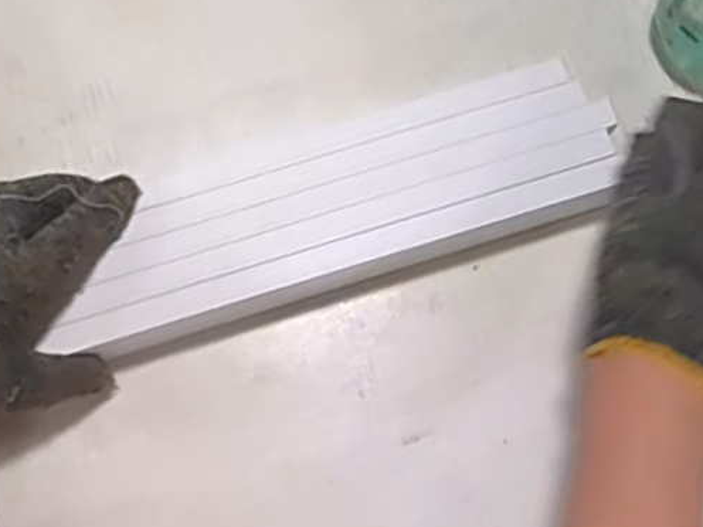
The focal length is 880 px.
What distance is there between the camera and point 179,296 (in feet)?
1.47

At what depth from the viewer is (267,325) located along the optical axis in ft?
1.58

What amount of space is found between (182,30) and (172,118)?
6.0 cm

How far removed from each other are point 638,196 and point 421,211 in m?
0.11

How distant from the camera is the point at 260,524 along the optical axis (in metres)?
0.46

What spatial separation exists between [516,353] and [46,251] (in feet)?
0.82

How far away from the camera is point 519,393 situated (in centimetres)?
47.4

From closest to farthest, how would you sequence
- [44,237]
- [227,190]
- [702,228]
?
1. [702,228]
2. [44,237]
3. [227,190]

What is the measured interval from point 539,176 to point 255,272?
158mm

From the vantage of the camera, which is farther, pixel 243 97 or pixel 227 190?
pixel 243 97

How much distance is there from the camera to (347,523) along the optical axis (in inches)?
17.99

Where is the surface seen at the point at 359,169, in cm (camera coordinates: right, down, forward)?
(0.4, -5.0, 46.4)

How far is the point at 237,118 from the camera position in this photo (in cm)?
51.8

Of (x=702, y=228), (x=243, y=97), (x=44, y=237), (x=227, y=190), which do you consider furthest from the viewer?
(x=243, y=97)

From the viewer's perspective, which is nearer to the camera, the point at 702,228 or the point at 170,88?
the point at 702,228

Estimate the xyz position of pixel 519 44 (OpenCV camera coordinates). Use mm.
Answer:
(101, -132, 526)

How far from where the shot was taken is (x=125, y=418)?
1.538 ft

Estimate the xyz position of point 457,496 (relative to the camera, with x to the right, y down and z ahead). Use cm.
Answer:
(5.5, 12.1, 45.7)

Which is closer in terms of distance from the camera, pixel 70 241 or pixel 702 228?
pixel 702 228

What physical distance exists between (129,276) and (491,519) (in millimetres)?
223

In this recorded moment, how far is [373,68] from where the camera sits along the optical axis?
0.52 m

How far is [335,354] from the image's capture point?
47.6 cm

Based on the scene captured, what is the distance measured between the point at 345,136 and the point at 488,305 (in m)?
0.12
